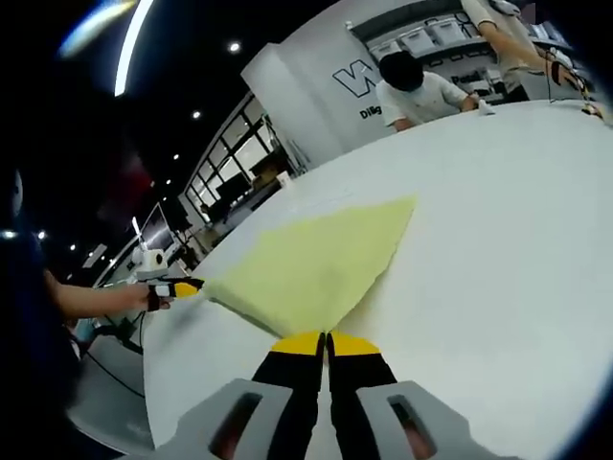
So how far away from us is the surface at <244, 213> in this picture? Answer: about 239 centimeters
So how far away from us is the surface at <242, 248> in this picture? Answer: about 57 centimeters
So how far away from us is the garment located at <312, 268> in this picture? Answer: about 25 centimeters
So how far away from us is the surface at <466, 136> in this picture? Answer: about 34 centimeters
So how far away from us is the surface at <335, 174> in this picture? Answer: about 69 centimeters
